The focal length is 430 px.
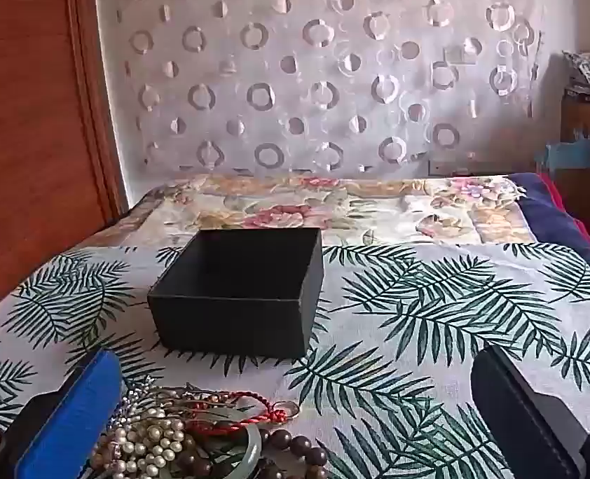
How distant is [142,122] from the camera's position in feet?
7.535

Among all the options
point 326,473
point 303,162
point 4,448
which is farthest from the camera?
point 303,162

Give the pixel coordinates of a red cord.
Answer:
(249, 410)

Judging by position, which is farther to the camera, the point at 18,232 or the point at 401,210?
the point at 401,210

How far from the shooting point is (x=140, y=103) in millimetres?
2246

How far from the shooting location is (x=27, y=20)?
971 mm

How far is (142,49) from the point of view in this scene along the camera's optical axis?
2112 millimetres

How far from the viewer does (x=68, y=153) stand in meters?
1.244

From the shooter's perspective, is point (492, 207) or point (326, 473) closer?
point (326, 473)

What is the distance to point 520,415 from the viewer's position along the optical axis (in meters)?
0.077

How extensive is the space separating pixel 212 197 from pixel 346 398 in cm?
127.0

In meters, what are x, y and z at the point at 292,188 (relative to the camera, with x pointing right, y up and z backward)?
(-0.009, 0.187, -1.566)

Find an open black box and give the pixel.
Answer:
(239,291)

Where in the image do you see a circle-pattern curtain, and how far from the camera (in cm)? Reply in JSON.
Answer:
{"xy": [319, 38], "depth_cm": 198.2}

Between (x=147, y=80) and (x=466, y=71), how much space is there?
169.7 cm

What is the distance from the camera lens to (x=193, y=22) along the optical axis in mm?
2021

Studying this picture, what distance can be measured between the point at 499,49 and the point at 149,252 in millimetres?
2011

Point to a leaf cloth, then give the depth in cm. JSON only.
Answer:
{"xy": [438, 389], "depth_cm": 28.7}

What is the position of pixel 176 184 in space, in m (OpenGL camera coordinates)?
(-0.452, 0.208, -1.593)

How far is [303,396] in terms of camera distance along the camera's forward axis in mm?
299

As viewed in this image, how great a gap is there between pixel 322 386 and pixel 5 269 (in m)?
1.041

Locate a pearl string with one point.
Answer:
[141, 448]
